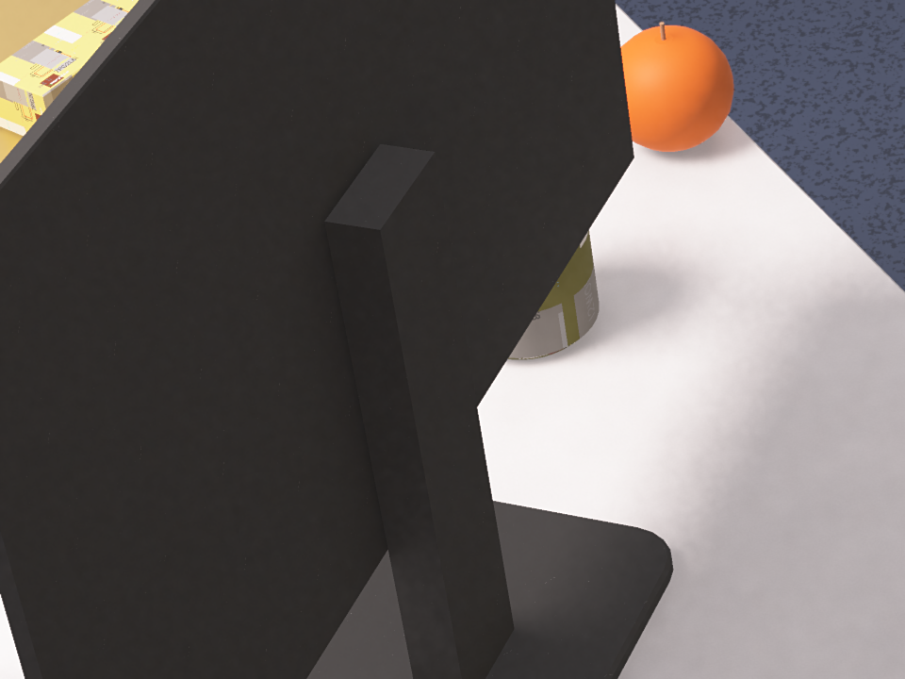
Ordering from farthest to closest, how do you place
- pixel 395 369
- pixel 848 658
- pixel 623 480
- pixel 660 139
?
pixel 660 139
pixel 623 480
pixel 848 658
pixel 395 369

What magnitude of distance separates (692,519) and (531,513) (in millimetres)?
77

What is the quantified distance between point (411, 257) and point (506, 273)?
17.2cm

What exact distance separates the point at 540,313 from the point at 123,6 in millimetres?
402

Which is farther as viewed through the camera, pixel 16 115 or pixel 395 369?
pixel 16 115

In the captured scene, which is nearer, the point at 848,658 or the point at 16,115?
the point at 848,658

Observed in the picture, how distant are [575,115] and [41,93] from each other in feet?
1.40

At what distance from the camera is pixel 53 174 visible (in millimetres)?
1195

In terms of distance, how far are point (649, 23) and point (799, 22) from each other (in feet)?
0.45

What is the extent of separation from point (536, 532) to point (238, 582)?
29.1cm

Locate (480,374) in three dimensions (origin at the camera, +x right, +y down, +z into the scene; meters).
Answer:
(0.013, 0.016, 1.576)

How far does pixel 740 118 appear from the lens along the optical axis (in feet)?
9.82

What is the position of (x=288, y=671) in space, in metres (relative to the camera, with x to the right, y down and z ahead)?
(-0.068, 0.138, 1.435)

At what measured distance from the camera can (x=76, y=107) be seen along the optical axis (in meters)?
1.20

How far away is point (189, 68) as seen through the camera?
50.20 inches

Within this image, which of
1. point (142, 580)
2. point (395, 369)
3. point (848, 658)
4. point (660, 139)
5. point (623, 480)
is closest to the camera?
point (142, 580)

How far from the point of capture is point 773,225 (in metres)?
1.82

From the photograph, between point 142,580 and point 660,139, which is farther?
point 660,139

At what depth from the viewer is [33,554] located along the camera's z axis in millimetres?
1223

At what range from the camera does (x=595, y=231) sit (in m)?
1.84

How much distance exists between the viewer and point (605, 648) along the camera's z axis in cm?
157.2

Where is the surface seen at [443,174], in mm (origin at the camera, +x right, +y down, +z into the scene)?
(-4, -72, 1503)

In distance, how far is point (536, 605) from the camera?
5.251 ft
